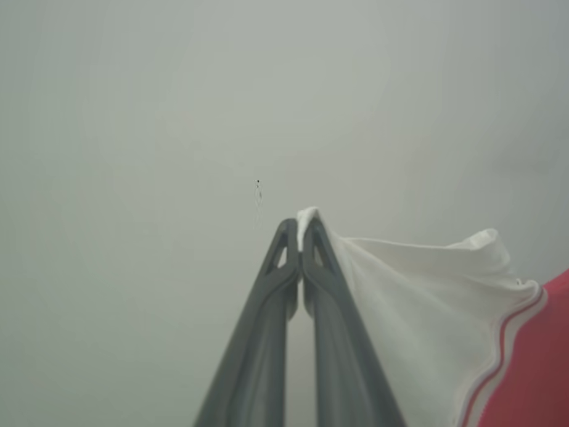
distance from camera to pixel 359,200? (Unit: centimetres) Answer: 63.1
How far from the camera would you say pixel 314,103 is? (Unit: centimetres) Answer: 60.8
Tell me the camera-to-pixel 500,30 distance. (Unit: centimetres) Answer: 62.5
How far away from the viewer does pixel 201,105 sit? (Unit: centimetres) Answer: 58.9
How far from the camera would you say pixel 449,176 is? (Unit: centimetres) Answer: 64.0
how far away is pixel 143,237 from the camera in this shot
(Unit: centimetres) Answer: 56.6
